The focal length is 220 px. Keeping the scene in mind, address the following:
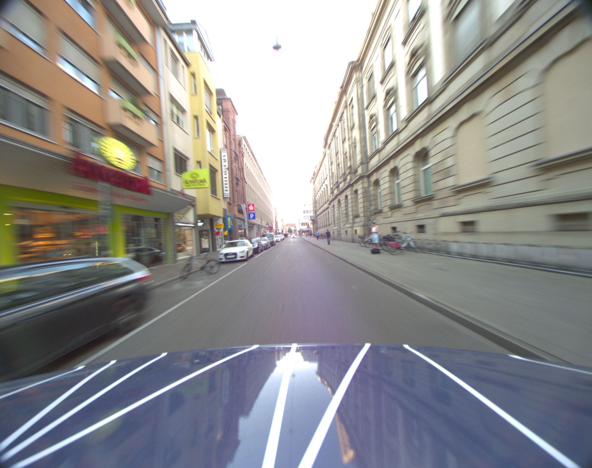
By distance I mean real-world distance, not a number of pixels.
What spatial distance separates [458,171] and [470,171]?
0.66m

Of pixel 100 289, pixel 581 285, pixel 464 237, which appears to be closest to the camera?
pixel 100 289

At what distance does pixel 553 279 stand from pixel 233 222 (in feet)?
89.6

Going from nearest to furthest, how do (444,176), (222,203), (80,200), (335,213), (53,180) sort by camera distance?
1. (53,180)
2. (80,200)
3. (444,176)
4. (222,203)
5. (335,213)

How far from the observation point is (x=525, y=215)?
677cm

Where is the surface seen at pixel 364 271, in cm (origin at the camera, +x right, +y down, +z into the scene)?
(266, 146, 843)

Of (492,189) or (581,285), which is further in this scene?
(492,189)

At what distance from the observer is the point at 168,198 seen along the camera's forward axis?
1121 centimetres

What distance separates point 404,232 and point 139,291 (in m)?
14.4

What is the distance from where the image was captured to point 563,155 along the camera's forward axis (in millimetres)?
6054

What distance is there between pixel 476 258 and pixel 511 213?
2.03 m

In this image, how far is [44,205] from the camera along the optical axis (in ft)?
22.6

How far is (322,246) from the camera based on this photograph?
77.2 feet

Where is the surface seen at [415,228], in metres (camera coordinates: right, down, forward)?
(7.12, -0.32, 12.90)

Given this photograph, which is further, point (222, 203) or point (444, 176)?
point (222, 203)

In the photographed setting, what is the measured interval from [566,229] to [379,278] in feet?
16.6

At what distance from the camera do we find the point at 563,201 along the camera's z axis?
19.4ft

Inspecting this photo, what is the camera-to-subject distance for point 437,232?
10985 millimetres

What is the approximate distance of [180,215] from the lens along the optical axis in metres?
16.6

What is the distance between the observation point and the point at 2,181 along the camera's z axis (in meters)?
5.48

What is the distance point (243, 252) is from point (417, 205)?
1103 cm

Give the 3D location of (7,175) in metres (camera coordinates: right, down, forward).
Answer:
(-7.22, -1.46, 5.39)

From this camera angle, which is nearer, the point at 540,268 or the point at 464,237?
the point at 540,268
